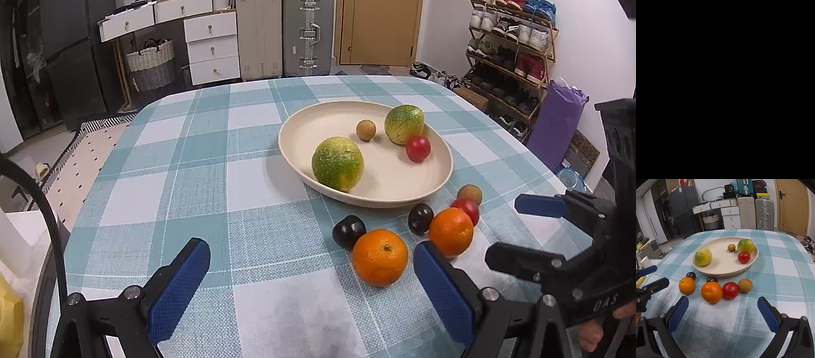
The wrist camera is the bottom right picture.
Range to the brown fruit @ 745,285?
Seen from the camera, the brown fruit @ 745,285 lies at a depth of 16.6 cm.
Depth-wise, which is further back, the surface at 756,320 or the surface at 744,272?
In terms of distance to the camera, between the surface at 756,320 and the surface at 744,272 the larger belongs to the surface at 744,272.
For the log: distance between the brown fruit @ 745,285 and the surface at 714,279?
The distance of the brown fruit @ 745,285 from the surface at 714,279 is about 7.4 cm.
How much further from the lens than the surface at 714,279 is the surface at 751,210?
Taking the surface at 714,279 as the reference, the surface at 751,210 is farther away by 119.8 cm.
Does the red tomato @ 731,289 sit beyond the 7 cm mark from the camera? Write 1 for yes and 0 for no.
1
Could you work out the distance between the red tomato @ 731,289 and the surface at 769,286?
The real-world distance between the red tomato @ 731,289 and the surface at 769,286 is approximately 10.0 cm.
